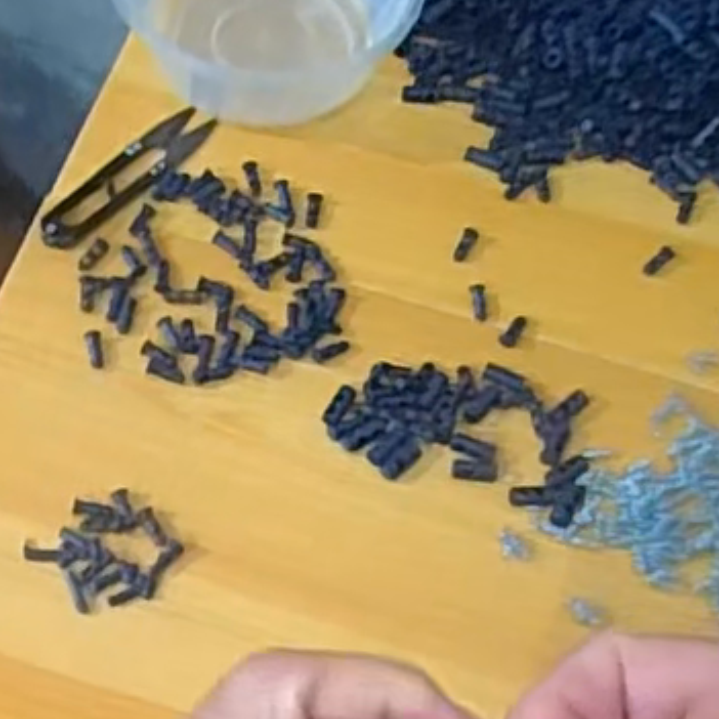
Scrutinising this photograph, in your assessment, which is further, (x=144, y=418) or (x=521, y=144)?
(x=521, y=144)

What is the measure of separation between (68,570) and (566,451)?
0.685 ft

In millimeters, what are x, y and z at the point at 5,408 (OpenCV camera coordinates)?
(-147, 20, 489)

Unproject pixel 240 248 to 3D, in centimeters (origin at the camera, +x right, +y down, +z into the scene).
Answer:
(-5.4, -4.9, 54.1)

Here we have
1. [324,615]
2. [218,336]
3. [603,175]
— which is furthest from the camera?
[603,175]

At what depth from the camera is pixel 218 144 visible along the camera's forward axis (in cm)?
56.9

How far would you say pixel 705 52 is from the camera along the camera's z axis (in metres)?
0.581

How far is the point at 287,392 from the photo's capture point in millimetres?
509

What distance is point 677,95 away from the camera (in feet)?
1.904

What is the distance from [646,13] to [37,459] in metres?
0.359

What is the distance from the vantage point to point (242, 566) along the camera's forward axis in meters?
0.473

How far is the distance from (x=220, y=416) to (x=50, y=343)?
0.080 meters

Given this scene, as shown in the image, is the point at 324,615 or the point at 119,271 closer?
the point at 324,615

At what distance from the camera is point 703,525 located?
0.496 metres

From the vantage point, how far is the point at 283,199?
1.826ft

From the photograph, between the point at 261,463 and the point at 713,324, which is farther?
the point at 713,324

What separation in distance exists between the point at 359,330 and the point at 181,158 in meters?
0.122

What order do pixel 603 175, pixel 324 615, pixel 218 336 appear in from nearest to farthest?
pixel 324 615 → pixel 218 336 → pixel 603 175

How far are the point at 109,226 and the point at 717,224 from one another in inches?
10.99

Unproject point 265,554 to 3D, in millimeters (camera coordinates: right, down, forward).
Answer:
(-38, 78, 476)

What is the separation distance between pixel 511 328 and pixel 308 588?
148mm

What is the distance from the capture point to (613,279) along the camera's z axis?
55.3cm

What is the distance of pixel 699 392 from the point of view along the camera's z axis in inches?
20.69
